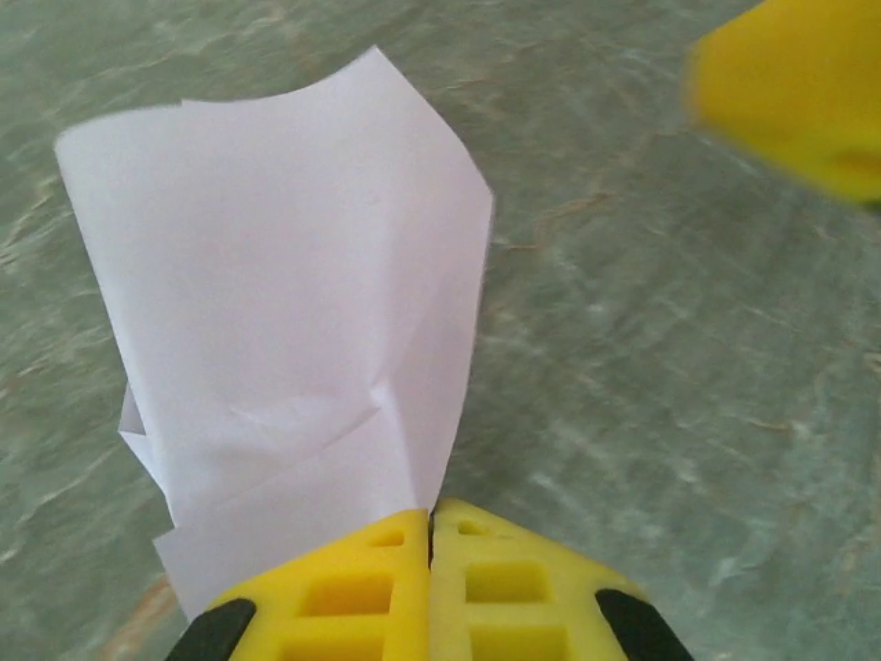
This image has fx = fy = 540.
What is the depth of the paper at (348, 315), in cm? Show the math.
Real span: about 8.6 cm
Edge pixels: (127, 372), (480, 282)
Apparent span = sqrt((480 - 127)^2 + (372 - 282)^2) = 364 px
Distance from the camera = focal length * real span / apparent span = 540 * 8.6 / 364 = 12.8 cm
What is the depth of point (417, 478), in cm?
11.8
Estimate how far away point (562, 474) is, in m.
0.124
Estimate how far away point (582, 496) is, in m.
0.123
